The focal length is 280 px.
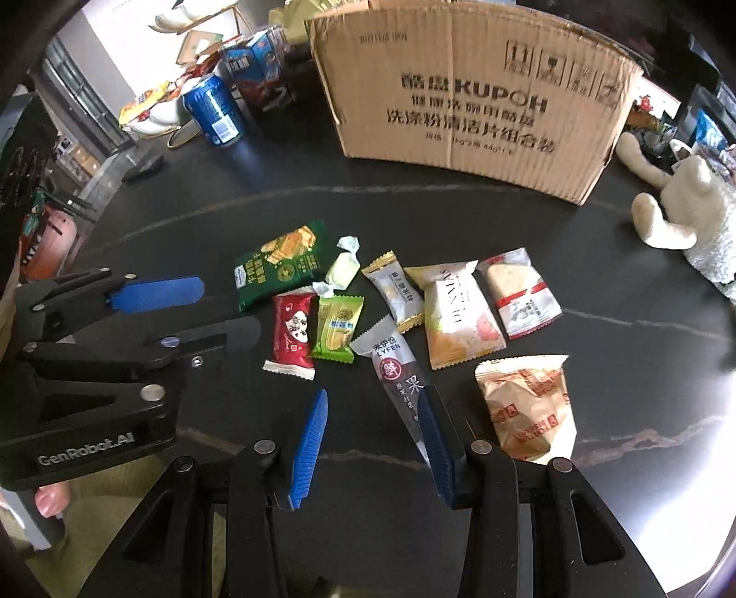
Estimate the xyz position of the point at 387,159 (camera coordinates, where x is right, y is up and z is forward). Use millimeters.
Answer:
(14, 148, 237)

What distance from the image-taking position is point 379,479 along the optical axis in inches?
6.26

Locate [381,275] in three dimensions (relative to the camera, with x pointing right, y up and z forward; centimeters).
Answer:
(0.6, 2.9, 19.5)

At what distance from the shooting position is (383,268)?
19.9 centimetres

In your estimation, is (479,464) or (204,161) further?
(204,161)

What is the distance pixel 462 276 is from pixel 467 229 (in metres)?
0.06

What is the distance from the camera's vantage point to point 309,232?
0.22 m

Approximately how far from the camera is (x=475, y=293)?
0.550ft

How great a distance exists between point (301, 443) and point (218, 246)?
0.24 m

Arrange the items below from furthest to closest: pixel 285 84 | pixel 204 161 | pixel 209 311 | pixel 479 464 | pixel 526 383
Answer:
pixel 204 161, pixel 285 84, pixel 209 311, pixel 526 383, pixel 479 464

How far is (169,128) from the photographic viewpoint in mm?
297

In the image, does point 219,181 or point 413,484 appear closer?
point 413,484

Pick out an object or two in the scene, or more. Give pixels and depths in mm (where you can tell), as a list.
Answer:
- orange-print bag [528,408]: 126 mm
- long purple-grey bar [397,382]: 161 mm
- red wafer packet [294,336]: 181 mm
- light green packet [338,333]: 182 mm
- white plush toy [691,212]
- dark green cracker bag [278,269]: 210 mm

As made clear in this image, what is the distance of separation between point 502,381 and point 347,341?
98mm

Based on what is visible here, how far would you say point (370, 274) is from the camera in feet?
0.65

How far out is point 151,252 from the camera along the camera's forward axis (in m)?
0.27

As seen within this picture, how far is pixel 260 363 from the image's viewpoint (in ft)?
0.65

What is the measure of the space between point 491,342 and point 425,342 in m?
0.04
